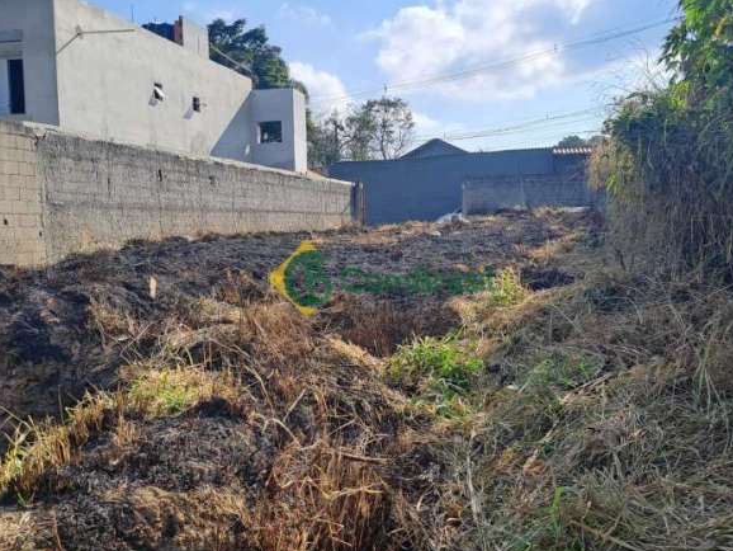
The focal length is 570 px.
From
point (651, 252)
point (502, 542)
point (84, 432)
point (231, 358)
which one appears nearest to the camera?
point (502, 542)

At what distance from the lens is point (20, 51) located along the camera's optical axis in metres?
12.3

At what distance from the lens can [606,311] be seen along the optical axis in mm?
4038

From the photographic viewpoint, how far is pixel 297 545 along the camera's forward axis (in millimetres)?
2022

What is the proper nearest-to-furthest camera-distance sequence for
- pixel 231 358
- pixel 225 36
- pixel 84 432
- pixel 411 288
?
pixel 84 432
pixel 231 358
pixel 411 288
pixel 225 36

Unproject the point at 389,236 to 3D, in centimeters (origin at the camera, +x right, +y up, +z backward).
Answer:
(57, 94, -1381)

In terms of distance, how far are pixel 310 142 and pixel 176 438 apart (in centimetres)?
3532

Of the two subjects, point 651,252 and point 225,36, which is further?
point 225,36

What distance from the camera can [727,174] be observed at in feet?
11.8

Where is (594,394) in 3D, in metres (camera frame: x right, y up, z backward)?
(1.14, -0.59, -2.82)

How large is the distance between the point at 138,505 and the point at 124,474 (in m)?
0.29

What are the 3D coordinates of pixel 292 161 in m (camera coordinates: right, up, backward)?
(-2.85, 4.37, -22.15)

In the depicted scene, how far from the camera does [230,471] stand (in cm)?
233

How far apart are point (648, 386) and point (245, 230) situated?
1205 centimetres

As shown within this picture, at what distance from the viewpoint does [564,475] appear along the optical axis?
2.18 m

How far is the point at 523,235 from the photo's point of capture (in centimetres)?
1225

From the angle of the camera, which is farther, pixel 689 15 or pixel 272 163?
pixel 272 163

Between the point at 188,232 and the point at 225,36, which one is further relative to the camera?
the point at 225,36

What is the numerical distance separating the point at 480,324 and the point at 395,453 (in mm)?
2126

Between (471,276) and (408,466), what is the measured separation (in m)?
4.76

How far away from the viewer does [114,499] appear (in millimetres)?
2048

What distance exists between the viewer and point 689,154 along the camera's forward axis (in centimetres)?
413

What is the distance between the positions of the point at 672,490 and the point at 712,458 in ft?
1.07
